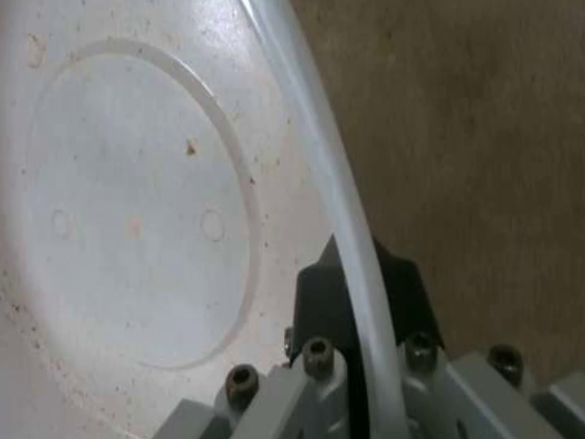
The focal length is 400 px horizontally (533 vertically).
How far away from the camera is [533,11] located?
575 millimetres

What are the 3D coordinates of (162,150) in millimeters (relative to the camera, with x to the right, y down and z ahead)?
(-53, -21, 164)

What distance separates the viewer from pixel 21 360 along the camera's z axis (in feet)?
0.666

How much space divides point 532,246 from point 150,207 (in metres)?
0.694

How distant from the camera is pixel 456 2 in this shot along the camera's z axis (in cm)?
61.3

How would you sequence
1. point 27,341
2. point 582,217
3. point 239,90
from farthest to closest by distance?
point 582,217 > point 27,341 > point 239,90

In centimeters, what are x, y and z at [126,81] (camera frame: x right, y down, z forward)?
(-6.6, -4.1, 15.9)

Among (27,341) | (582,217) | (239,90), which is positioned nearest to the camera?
(239,90)

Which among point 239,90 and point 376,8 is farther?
point 376,8

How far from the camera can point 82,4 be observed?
0.157m

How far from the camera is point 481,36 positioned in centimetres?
61.5

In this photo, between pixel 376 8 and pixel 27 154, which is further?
pixel 376 8

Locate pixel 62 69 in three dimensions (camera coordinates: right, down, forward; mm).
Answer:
(-95, -47, 168)

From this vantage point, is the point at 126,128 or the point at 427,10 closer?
the point at 126,128

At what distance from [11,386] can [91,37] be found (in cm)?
13.7

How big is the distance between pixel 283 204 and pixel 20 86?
12.2 cm

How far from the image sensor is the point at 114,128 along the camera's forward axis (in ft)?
0.546

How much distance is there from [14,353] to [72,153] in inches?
3.45

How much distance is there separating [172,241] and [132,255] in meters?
0.021

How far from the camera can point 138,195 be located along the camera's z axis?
17.2cm

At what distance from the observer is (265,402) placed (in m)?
0.079

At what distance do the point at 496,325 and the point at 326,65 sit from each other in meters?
0.486

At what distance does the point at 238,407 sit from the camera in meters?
0.089
